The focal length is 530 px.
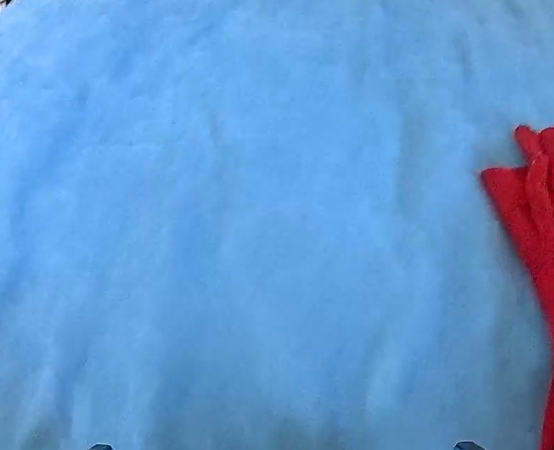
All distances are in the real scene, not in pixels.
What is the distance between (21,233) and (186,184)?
0.080 m

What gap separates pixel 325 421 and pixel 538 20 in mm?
510

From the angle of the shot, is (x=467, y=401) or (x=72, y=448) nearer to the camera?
(x=72, y=448)

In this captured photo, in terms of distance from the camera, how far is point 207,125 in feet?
0.906

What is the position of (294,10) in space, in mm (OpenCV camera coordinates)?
(13, -175, 398)

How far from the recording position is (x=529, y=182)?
259mm

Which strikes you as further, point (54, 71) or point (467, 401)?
point (54, 71)

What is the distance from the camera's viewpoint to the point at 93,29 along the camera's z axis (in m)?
0.349

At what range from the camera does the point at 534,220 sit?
241 mm

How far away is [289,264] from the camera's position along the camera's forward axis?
21.4 centimetres

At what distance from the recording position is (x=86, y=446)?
0.151 metres

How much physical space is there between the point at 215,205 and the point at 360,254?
68 mm

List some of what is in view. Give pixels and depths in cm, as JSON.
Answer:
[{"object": "blue bedspread", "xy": [219, 158], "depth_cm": 25.8}]

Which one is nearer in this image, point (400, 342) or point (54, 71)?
point (400, 342)

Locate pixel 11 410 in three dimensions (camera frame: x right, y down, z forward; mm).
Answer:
(-94, 61, 157)

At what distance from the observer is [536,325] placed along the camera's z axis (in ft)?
0.664

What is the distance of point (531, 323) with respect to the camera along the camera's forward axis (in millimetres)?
203

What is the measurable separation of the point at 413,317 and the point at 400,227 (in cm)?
5.0
